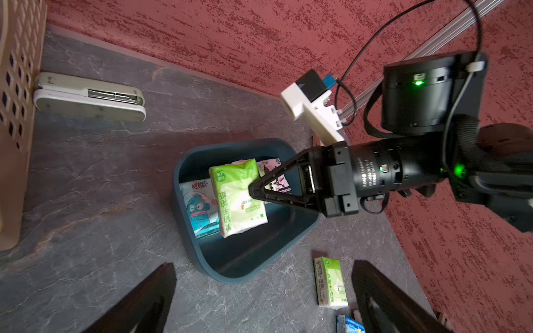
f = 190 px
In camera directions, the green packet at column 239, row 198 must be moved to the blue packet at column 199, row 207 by 5.2 cm to the left, 1.1 cm down and 0.0 cm back.
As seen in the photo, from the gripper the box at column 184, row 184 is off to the left.
